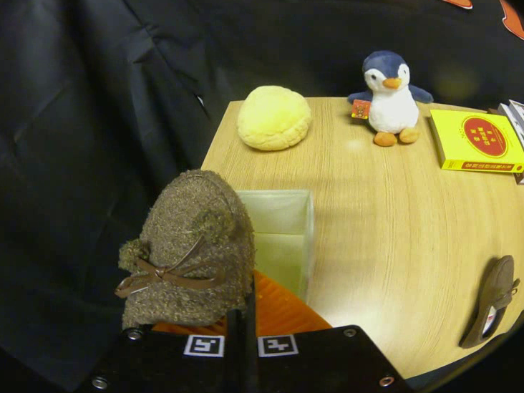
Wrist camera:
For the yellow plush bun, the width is 15.5 centimetres.
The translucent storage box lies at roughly 35.4 centimetres from the camera.
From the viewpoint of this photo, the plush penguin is 38.2 centimetres away.
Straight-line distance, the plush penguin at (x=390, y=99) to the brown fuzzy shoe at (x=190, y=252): 48.1 centimetres.
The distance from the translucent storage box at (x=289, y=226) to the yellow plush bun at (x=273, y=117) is 24.9 centimetres.
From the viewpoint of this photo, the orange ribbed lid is 9.1 centimetres away.
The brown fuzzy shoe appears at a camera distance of 11.2 centimetres.
